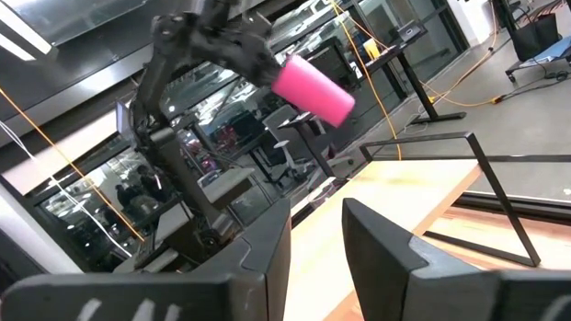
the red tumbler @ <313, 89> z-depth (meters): 0.52
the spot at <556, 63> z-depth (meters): 2.64
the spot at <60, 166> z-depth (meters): 3.34
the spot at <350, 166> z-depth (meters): 3.76
